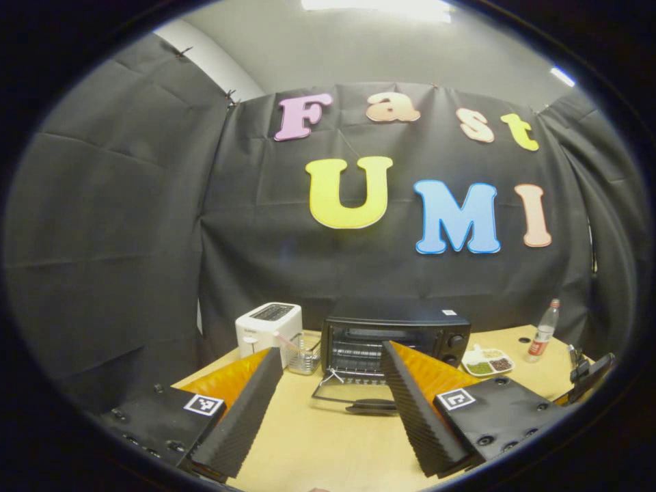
Seen from the camera, the white toaster near (268,324) lies at a depth of 51.8 cm.
Seen from the camera, the surface at (175,188) lies at a depth of 73.1 cm.
Seen from the camera, the surface at (211,99) lies at a depth of 89.4 cm.
Seen from the camera, the surface at (166,178) lies at a depth of 68.4 cm.
Seen from the camera, the surface at (361,124) lies at a depth of 86.6 cm.
Seen from the camera, the surface at (368,235) lies at a depth of 82.3 cm.
